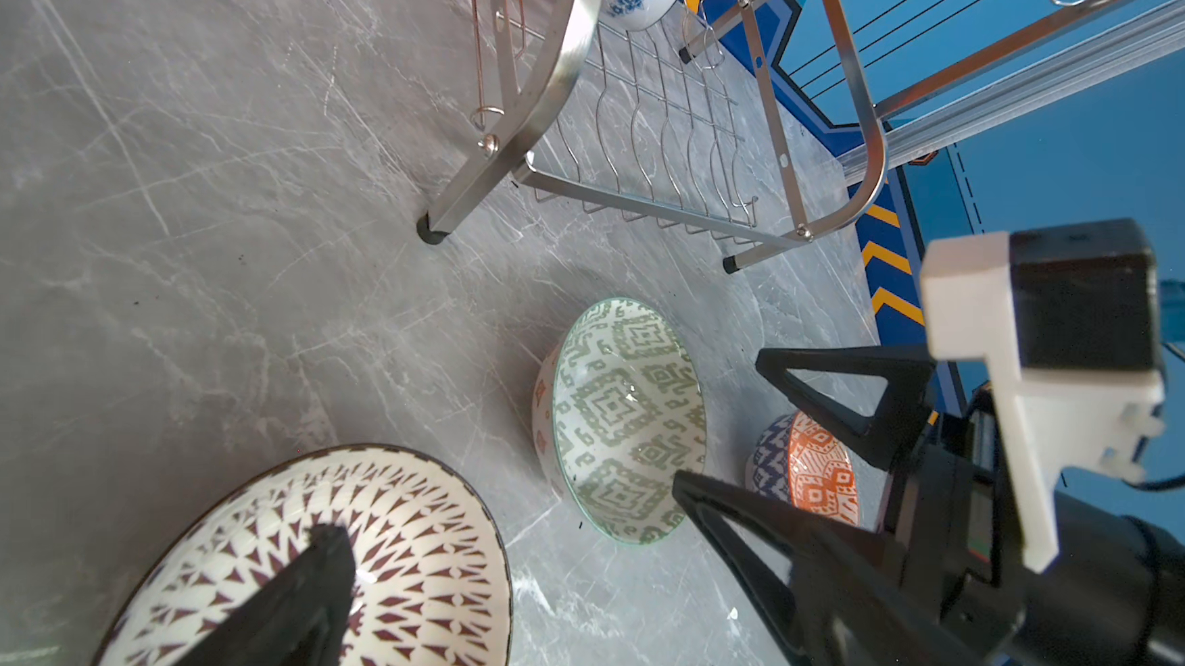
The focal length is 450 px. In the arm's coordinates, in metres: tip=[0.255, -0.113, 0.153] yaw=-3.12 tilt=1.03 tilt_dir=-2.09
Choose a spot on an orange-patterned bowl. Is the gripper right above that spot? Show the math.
Orange-patterned bowl: pixel (780, 473)
Where the gripper would land: (372, 520)
Error right in the image: about 0.275 m
Error up in the image: about 0.015 m
Image right, in the arm's axes = (cos(yaw), sin(yaw)) = (cos(-3.12), sin(-3.12)) = (-1.000, -0.022)
Image up, in the arm's axes = (-sin(yaw), cos(yaw)) = (0.022, -1.000)
Move = error right * image right + error up * image up = 0.275 * (-1.000, -0.022) + 0.015 * (0.022, -1.000) = (-0.275, -0.021) m
Target = tip + move = (0.255, -0.113) + (-0.275, -0.021) = (-0.020, -0.134) m
Length of the move = sqrt((-0.275)^2 + (-0.021)^2) = 0.276 m
Lined up (within 0.02 m)? 0.276 >= 0.02, so no
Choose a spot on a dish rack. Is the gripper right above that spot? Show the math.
Dish rack: pixel (681, 174)
Where the gripper would land: (372, 520)
Error right in the image: about 0.256 m
Error up in the image: about 0.271 m
Image right, in the arm's axes = (cos(yaw), sin(yaw)) = (cos(-3.12), sin(-3.12)) = (-1.000, -0.022)
Image up, in the arm's axes = (-sin(yaw), cos(yaw)) = (0.022, -1.000)
Move = error right * image right + error up * image up = 0.256 * (-1.000, -0.022) + 0.271 * (0.022, -1.000) = (-0.250, -0.277) m
Target = tip + move = (0.255, -0.113) + (-0.250, -0.277) = (0.005, -0.390) m
Length of the move = sqrt((-0.250)^2 + (-0.277)^2) = 0.373 m
Lined up (within 0.02 m)? 0.373 >= 0.02, so no
